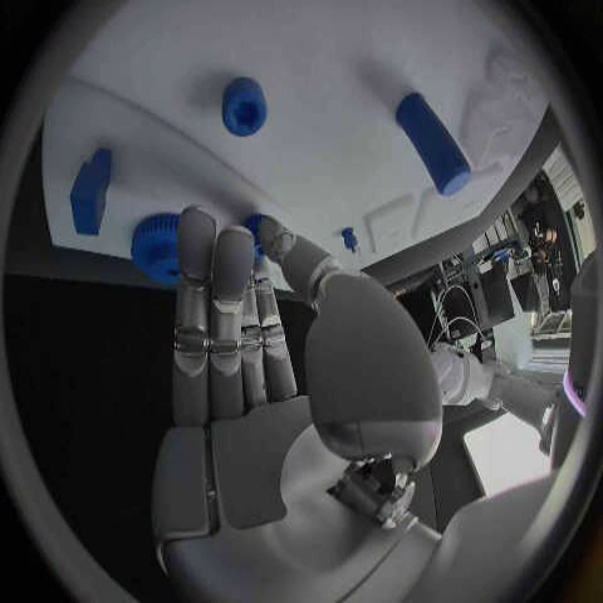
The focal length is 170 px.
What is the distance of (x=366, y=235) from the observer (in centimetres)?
18.8

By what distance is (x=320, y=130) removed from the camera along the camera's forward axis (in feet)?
0.224

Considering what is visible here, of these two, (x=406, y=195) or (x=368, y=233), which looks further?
(x=368, y=233)

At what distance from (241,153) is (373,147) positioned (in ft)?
0.251

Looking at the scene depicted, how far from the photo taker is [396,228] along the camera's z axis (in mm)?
183

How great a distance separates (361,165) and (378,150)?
0.014 meters

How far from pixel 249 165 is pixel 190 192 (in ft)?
0.122

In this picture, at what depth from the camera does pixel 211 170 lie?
0.238 feet

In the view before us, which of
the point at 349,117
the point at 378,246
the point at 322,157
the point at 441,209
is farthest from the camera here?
the point at 378,246

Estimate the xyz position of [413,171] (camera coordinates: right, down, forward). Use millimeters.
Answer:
(93, -82, 100)

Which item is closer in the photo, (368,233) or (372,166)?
(372,166)

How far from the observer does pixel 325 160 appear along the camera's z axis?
8.6cm

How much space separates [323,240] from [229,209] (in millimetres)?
104

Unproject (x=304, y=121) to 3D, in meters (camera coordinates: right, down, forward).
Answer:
(0.004, -0.068, 0.063)

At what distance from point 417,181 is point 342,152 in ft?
0.279

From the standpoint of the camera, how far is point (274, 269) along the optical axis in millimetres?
206

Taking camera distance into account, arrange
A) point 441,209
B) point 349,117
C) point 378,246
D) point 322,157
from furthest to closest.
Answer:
point 378,246 > point 441,209 > point 322,157 > point 349,117

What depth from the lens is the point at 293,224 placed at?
5.42 inches

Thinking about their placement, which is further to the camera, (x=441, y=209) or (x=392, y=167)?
(x=441, y=209)

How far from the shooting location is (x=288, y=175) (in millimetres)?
91

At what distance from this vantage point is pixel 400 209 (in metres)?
0.147

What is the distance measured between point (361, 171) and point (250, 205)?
78 mm

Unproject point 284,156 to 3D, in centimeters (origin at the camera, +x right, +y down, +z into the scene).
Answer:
(-0.7, -6.2, 7.8)
